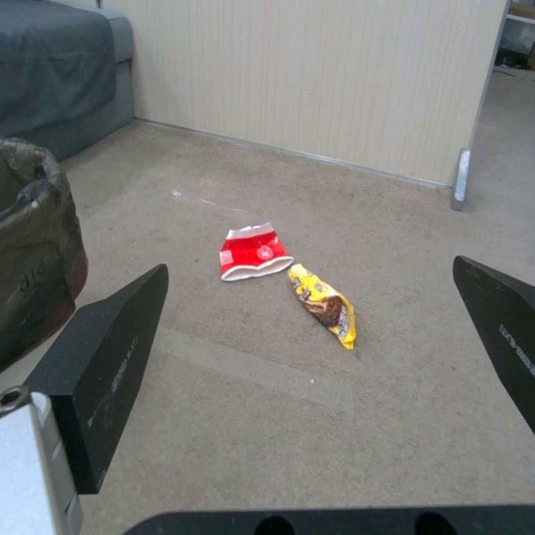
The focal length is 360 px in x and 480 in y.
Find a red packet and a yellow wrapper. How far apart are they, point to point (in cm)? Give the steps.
Red packet: pixel (252, 251), depth ≈ 85.4 cm
Yellow wrapper: pixel (329, 305), depth ≈ 73.7 cm
Gap across the image ≈ 18.7 cm
Depth gap = 85.4 - 73.7 = 11.7 cm
Total distance = √(gap across the image² + depth gap²) = √(18.7² + 11.7²) = 22.1 cm
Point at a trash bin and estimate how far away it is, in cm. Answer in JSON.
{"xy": [4, 253], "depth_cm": 36.8}
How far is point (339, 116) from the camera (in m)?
1.277
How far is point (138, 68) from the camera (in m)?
1.401
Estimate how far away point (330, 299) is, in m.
0.740
